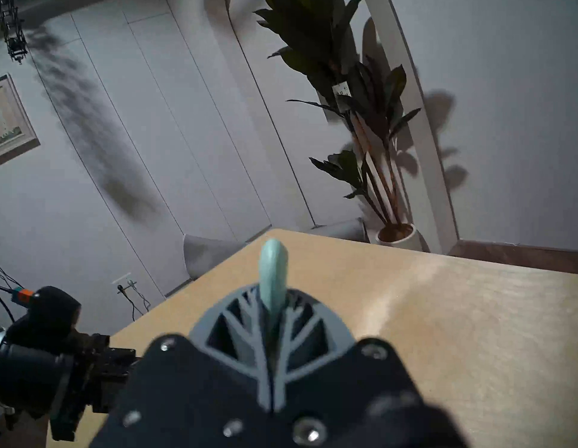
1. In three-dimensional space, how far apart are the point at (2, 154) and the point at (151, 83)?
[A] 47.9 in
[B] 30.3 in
[A] 47.9 in
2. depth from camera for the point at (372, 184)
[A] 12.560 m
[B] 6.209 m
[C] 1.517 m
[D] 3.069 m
[C] 1.517 m
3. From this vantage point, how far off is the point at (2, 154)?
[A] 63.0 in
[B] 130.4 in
[A] 63.0 in
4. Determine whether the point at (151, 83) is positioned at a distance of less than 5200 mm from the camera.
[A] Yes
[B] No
[A] Yes
